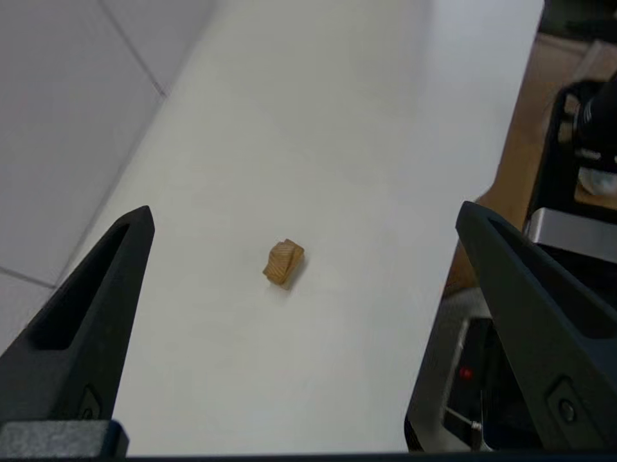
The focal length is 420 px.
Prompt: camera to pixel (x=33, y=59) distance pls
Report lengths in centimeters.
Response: about 51.4 centimeters

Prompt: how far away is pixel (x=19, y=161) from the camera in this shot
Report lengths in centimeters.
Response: about 53.8 centimeters

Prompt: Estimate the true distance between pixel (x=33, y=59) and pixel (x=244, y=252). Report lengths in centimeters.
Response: about 38.4 centimeters

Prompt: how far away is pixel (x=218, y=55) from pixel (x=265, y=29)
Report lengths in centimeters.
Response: about 10.4 centimeters

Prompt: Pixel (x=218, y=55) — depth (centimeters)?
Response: about 79.0 centimeters

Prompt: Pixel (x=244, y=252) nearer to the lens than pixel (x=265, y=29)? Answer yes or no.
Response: yes

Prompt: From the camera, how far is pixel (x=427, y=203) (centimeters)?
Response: about 62.5 centimeters

